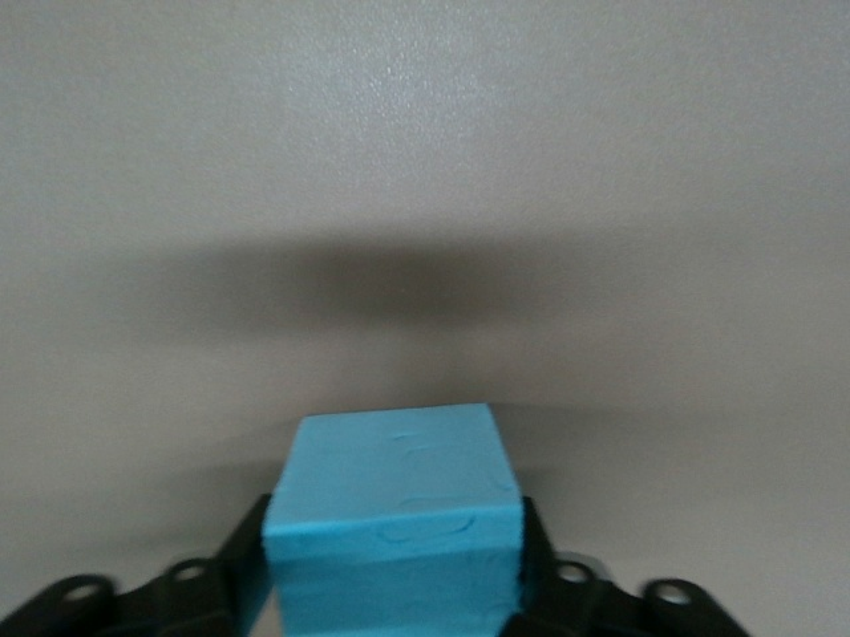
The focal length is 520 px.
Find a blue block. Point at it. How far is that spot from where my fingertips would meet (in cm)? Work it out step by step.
Where the fingertips would meet: pixel (396, 518), depth ≈ 16.4 cm
Blue block: pixel (393, 527), depth ≈ 11.4 cm
Ahead = object depth − fingertip depth = 11.4 − 16.4 = -5.0 cm
Right of the fingertips ≈ 0.3 cm
Down from the fingertips ≈ -1.7 cm
Total distance = √(ahead² + right² + down²) = √((-5.0)² + 0.3² + (-1.7)²) = 5.3 cm
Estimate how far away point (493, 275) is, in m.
0.162
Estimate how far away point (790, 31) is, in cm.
14.8
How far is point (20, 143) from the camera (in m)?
0.143
